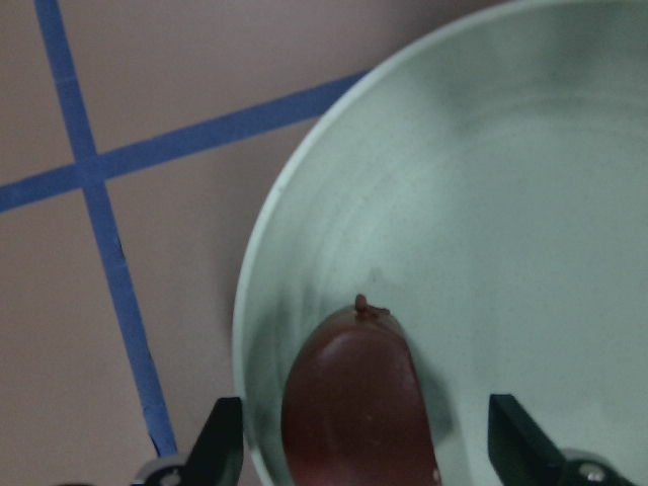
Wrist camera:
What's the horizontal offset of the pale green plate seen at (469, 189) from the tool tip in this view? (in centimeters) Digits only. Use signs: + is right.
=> 3.3
